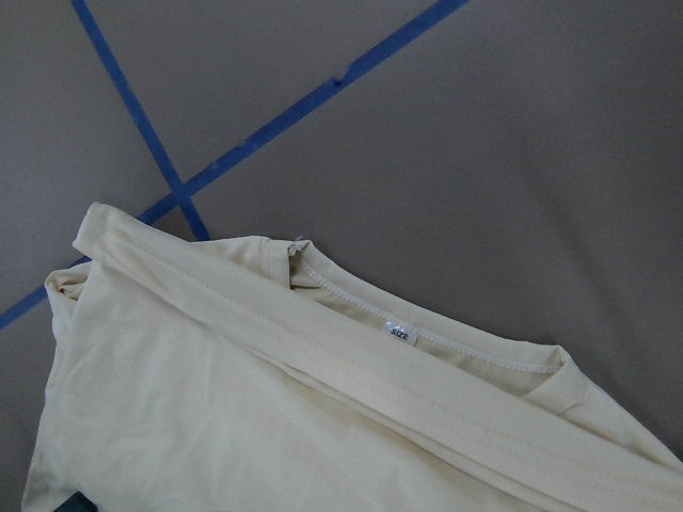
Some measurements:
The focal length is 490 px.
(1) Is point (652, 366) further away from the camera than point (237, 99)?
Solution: No
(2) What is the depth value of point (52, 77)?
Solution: 35.7 centimetres
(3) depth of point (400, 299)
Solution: 28.6 centimetres
